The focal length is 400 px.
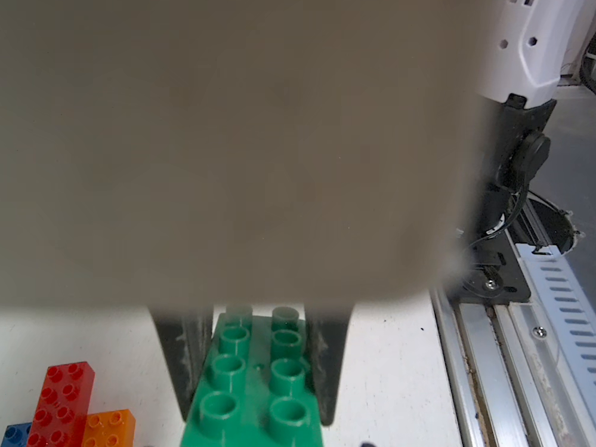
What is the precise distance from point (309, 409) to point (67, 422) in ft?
0.88

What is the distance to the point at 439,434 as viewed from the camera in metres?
0.31

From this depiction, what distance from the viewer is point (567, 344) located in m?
0.36

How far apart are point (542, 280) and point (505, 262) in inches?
1.38

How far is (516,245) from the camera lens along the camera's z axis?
0.43 m

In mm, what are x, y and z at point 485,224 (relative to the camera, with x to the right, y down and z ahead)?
(181, 2, 416)

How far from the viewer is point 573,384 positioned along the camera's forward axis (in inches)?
13.19

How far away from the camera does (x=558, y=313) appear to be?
38.0cm

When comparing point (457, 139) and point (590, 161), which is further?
point (590, 161)

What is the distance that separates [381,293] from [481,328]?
35.5cm

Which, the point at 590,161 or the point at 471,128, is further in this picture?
the point at 590,161

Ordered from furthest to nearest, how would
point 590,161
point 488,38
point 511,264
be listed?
point 590,161 > point 511,264 > point 488,38

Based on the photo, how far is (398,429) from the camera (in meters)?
0.31

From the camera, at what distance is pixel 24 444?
0.28 meters

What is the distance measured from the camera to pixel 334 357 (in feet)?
0.34

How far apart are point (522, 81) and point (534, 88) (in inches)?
0.45

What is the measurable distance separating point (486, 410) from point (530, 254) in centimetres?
16.8

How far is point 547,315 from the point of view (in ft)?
1.24

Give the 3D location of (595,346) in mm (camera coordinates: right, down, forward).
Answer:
(243, 96, 358)

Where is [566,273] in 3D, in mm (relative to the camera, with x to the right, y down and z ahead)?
(252, 45, 410)

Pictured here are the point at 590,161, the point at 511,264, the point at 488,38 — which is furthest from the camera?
the point at 590,161

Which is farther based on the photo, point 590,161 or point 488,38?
point 590,161

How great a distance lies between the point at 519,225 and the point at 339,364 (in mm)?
398
